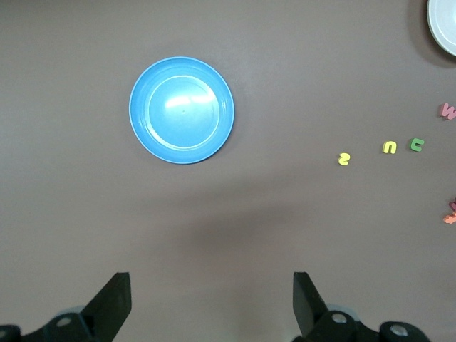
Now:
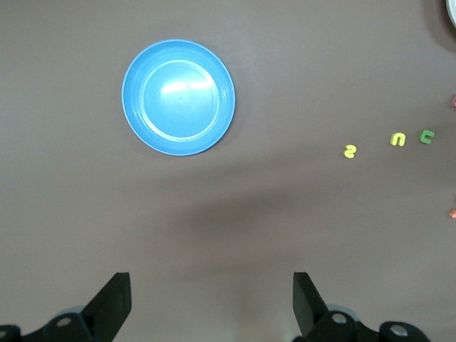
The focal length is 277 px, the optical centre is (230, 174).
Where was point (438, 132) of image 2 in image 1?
[427, 140]
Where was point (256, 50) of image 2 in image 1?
[254, 66]
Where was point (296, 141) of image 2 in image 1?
[293, 150]
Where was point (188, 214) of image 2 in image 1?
[190, 220]
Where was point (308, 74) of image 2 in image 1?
[302, 87]
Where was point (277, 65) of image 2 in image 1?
[273, 79]
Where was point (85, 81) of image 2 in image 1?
[95, 95]
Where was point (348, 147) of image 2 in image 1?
[342, 155]
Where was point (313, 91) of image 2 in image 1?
[308, 103]
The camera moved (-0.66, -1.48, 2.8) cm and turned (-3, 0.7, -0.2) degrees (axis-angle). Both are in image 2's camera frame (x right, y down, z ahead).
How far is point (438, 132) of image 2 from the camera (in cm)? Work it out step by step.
In image 1: (427, 140)
Lens distortion: small
Corrected for the turn = (427, 140) rotated by (3, -0.7, 0.2) degrees = (424, 126)
Disparity in x = 424 - 438 = -14 px
Pixels from centre = 424 - 230 = 194 px
Depth = (focal length * move right - pixels from centre * move ahead) / disparity = (277 * (-0.66) - 194 * 2.8) / (-14) = (-182.82 - 543.2) / (-14) = -726.02 / (-14) = 51.9 cm
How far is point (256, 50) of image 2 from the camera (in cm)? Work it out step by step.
In image 1: (254, 66)
Lens distortion: small
Corrected for the turn = (254, 66) rotated by (3, -0.7, 0.2) degrees = (251, 49)
Disparity in x = 251 - 256 = -5 px, too small to triangulate
Estimated depth ≈ 48.6 cm
